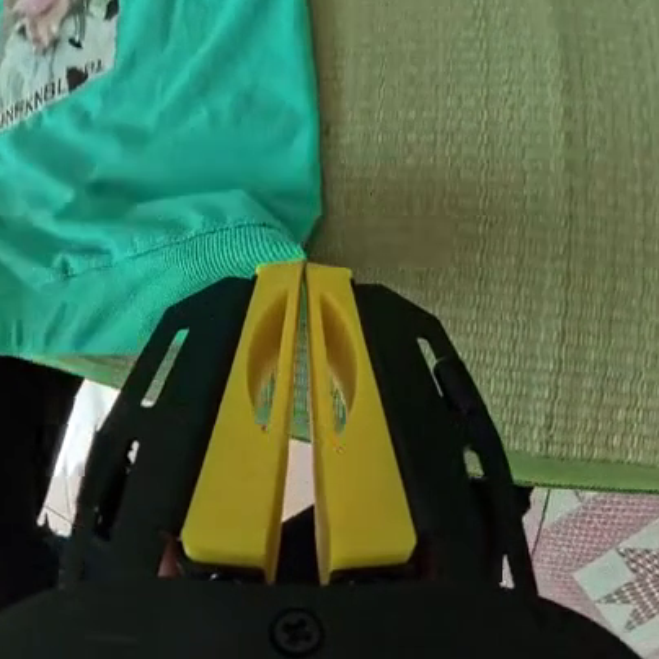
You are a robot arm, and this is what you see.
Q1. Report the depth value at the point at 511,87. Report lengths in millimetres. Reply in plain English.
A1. Roughly 257 mm from the viewpoint.

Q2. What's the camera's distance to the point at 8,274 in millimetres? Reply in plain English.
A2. Close to 433 mm.

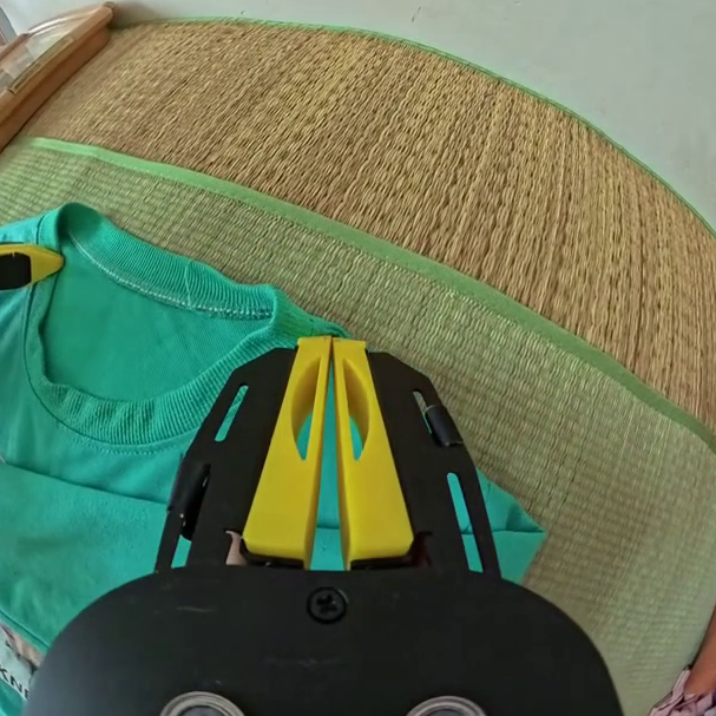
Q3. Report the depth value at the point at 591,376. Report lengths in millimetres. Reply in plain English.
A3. Roughly 248 mm from the viewpoint.

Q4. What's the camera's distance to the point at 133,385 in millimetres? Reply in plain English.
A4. Close to 212 mm.

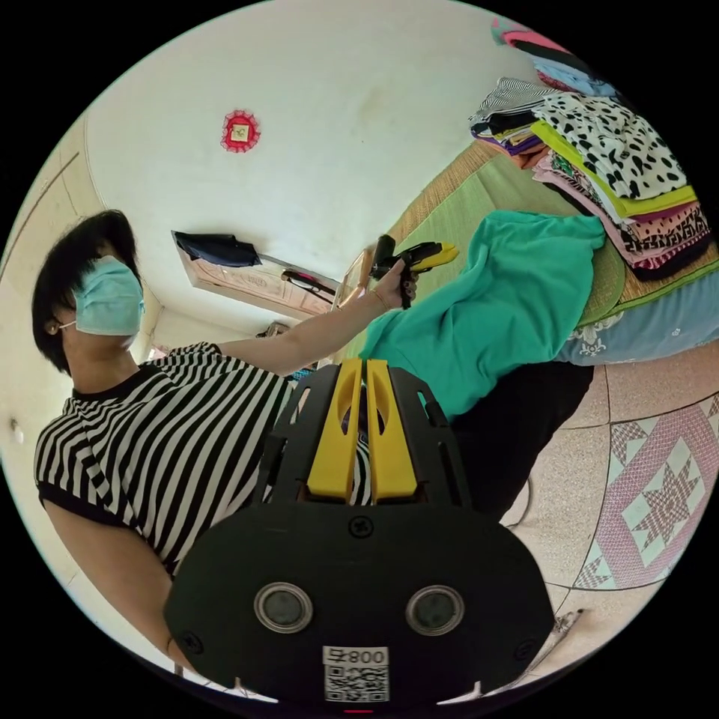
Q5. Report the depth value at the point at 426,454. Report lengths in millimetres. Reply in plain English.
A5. Roughly 68 mm from the viewpoint.

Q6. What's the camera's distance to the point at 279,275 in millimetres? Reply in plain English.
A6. Close to 2076 mm.

